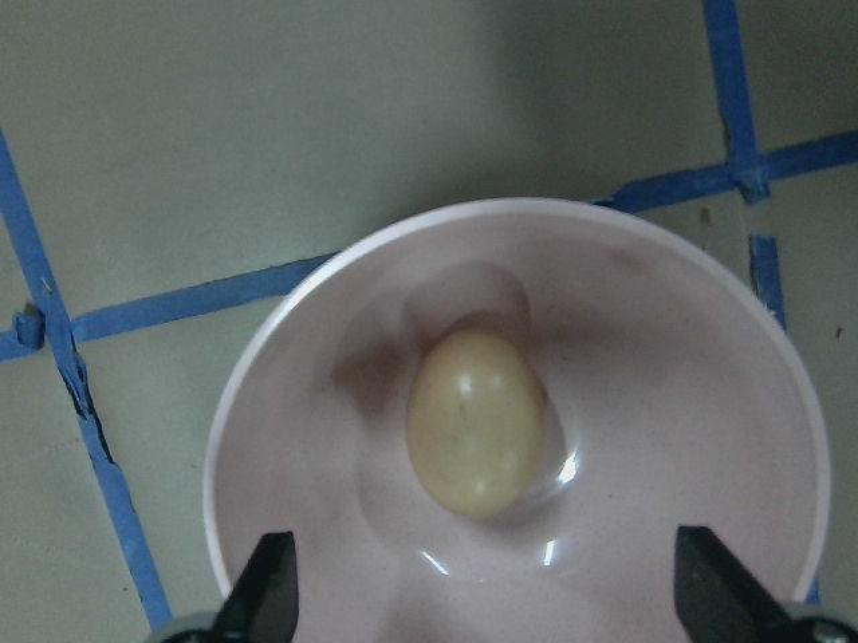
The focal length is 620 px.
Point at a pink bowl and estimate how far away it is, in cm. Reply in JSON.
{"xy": [687, 421], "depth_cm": 18.7}
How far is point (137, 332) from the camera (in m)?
0.21
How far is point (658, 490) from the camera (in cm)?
19.7
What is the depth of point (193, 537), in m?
0.23
